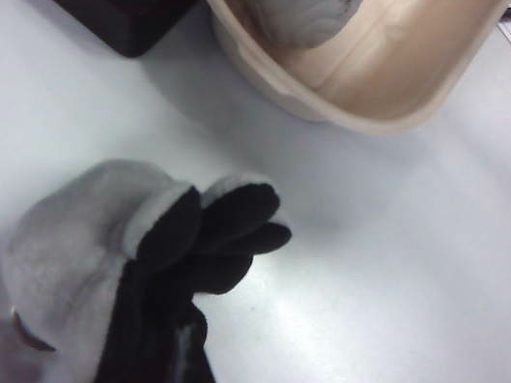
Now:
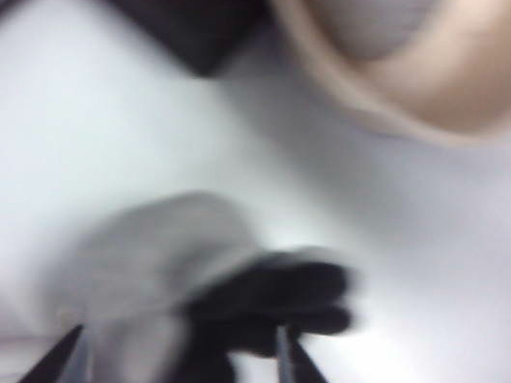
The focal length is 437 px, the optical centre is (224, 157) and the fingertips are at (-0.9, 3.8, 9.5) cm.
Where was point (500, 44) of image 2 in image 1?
[411, 38]
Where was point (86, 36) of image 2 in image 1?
out of view
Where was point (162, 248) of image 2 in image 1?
[91, 217]
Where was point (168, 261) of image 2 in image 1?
[98, 230]
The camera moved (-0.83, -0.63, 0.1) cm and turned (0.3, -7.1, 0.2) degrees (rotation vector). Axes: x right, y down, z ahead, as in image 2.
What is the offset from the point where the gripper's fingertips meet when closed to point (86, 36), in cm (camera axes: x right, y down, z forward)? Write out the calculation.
Same point in image 1: out of view, so can't triangulate
Depth ≈ 18.8 cm
Right of the camera = (x - centre x) · depth / focal length = (86 - 224) · 18.8 / 437 = -5.9 cm
Down from the camera = (y - centre y) · depth / focal length = (36 - 157) · 18.8 / 437 = -5.2 cm
Offset = (right, down, depth) - fingertips = (-5.9, -5.2, 18.8) - (-0.9, 3.8, 9.5) = (-5.0, -9.0, 9.3) cm
Between the fingers? no
